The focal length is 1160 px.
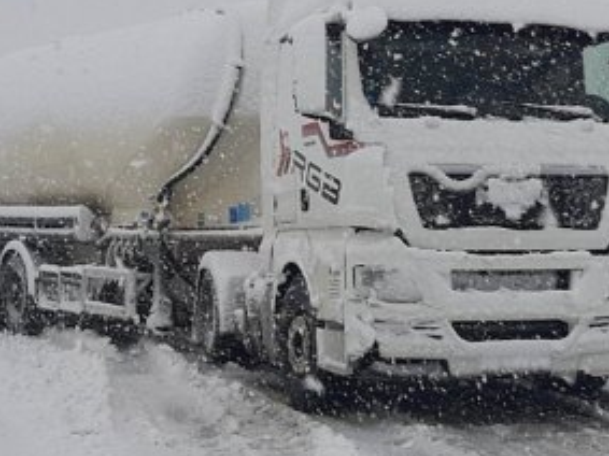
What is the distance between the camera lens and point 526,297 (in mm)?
7107

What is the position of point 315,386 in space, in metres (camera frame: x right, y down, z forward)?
(0.08, 1.05, 7.89)

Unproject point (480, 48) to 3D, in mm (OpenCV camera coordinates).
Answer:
(1137, -1160, 7398)

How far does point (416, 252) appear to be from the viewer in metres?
7.01

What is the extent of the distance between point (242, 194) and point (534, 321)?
136 inches

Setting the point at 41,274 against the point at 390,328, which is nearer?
the point at 390,328

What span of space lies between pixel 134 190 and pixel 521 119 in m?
5.39

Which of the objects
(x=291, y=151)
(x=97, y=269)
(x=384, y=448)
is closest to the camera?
(x=384, y=448)

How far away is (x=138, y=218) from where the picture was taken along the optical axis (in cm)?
1168

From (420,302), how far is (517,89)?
1539 millimetres

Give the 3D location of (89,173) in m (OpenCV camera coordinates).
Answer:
(-2.24, -0.58, 12.46)

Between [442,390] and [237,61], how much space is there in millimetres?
3533

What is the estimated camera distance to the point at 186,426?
25.1 ft

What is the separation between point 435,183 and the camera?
23.1 ft

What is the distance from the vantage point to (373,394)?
854cm

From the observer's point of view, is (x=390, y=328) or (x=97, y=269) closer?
(x=390, y=328)

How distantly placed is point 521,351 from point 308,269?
1.53 m

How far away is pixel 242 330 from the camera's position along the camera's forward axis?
30.1 feet

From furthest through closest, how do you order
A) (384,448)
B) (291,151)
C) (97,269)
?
1. (97,269)
2. (291,151)
3. (384,448)

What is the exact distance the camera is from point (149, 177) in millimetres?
11337

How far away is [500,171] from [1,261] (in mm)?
9070

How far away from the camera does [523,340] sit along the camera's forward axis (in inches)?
281
